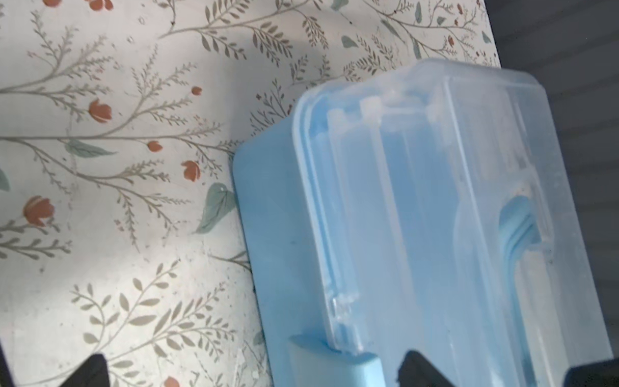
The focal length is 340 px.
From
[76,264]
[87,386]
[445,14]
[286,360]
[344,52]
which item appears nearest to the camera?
[87,386]

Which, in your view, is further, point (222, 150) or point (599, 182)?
point (599, 182)

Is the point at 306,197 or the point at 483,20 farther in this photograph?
the point at 483,20

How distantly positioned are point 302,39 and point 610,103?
53.5 centimetres

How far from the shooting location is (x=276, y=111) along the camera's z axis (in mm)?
243

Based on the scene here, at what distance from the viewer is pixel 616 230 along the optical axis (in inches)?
23.75

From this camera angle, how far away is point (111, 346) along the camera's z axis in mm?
150

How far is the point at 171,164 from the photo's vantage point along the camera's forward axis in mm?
181

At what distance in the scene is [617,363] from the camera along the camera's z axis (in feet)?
0.510

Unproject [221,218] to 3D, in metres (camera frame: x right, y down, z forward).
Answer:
(-0.053, 0.014, 0.200)

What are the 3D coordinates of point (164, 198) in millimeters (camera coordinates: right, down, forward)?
(-79, 3, 177)

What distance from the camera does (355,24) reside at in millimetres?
330

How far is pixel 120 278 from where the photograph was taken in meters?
0.156

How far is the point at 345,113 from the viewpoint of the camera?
15.5 cm

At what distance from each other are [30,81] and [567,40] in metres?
0.714

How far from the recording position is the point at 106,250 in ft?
0.502

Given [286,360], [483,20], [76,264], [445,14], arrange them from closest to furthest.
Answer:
[76,264] < [286,360] < [445,14] < [483,20]

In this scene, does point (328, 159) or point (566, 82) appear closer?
point (328, 159)

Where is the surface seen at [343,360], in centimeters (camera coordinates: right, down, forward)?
(1.2, 6.1, 14.3)

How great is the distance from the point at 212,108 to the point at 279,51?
80 millimetres

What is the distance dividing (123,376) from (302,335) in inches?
3.43

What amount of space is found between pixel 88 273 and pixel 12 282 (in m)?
0.029

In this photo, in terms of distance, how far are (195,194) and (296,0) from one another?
0.179 m
